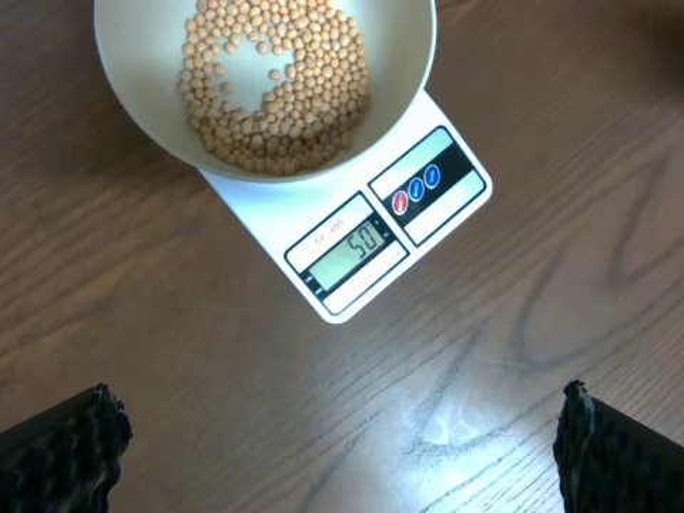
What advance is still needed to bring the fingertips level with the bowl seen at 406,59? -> About 0.209 m
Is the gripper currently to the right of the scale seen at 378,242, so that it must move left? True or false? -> False
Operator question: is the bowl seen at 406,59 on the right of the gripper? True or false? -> True
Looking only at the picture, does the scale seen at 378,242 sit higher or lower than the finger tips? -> Higher
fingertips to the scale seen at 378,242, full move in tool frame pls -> Right 0.022 m, down 0.057 m, forward 0.214 m
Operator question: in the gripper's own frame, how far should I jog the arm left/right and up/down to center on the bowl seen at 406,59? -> Right 0.034 m, up 0.058 m
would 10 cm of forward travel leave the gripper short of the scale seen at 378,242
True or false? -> True
